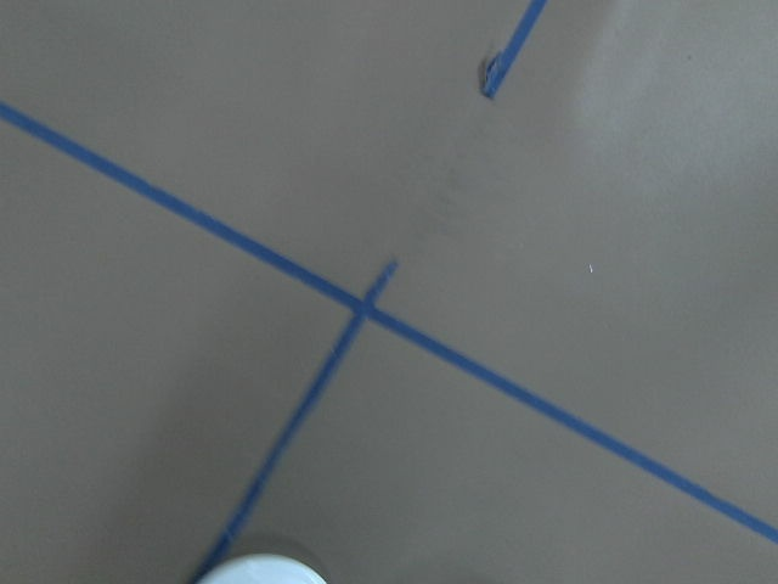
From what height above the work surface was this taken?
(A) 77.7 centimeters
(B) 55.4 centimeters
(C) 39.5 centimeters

(C)

